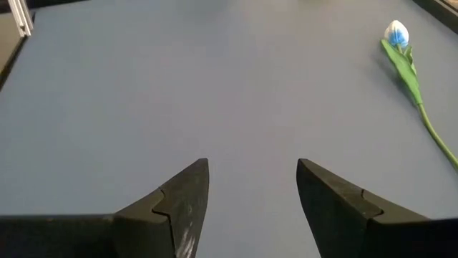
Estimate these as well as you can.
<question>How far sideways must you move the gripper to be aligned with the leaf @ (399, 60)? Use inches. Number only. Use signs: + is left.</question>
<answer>-9</answer>
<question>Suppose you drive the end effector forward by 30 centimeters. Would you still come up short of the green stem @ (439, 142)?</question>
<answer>no</answer>
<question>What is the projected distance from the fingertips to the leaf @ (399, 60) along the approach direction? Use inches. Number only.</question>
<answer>9</answer>
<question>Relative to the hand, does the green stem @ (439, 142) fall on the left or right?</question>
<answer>right</answer>
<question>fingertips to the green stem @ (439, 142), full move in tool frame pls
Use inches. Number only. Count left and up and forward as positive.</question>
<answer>[-9, -2, 5]</answer>
